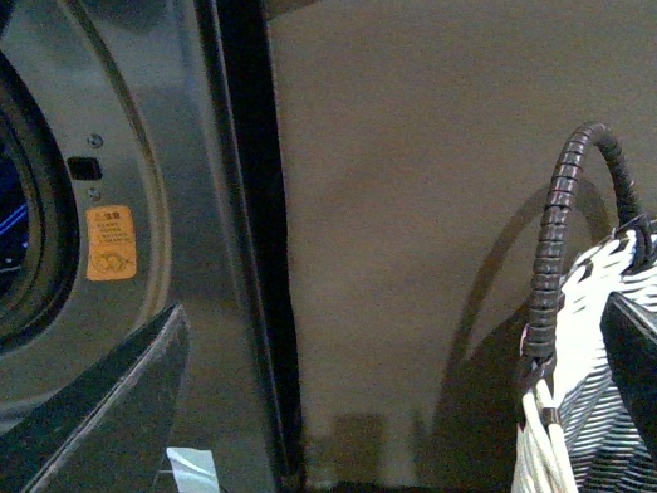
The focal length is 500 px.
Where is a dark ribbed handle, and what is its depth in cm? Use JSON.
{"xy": [548, 269], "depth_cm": 18.3}
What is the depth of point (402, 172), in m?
0.30
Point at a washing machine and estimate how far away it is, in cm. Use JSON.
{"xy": [96, 204], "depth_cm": 30.9}
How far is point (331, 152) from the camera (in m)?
0.30
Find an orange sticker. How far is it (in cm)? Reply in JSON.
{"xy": [112, 235], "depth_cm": 31.9}
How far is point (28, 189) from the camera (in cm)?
30.9
